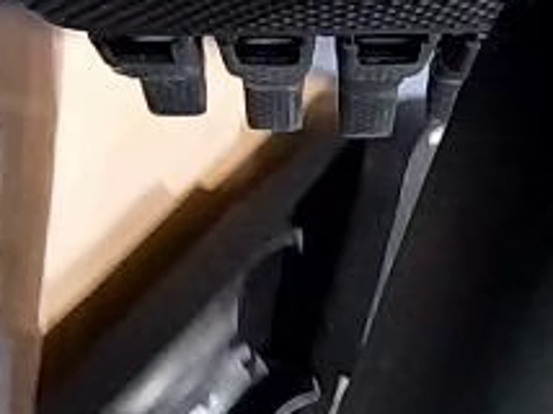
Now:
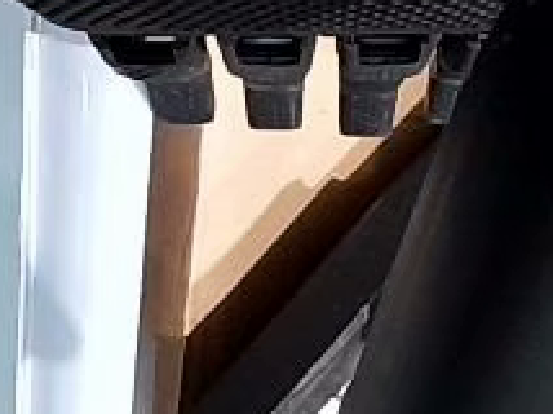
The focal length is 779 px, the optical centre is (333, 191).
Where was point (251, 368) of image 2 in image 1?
[111, 368]
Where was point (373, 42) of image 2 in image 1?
on the gripper
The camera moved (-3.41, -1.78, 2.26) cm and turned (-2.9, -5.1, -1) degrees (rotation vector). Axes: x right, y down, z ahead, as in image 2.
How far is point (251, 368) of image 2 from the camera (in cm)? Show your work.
Same point in image 1: (111, 368)
Lens distortion: small
With the camera's turn undone = (111, 368) rotated by (2.9, 5.1, 1) degrees = (184, 321)
Shift in x = 184 - 251 = -67 px
Pixels from centre = 184 - 333 = -149 px
Depth = (focal length * move right - pixels from centre * move ahead) / shift = (779 * (-3.41) - (-149) * 2.26) / (-67) = (-2656.39 - (-336.74)) / (-67) = -2319.65 / (-67) = 34.6 cm
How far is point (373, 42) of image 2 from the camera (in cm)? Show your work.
Same point in image 1: it moves with the camera, so can't triangulate
Depth ≈ 14.0 cm
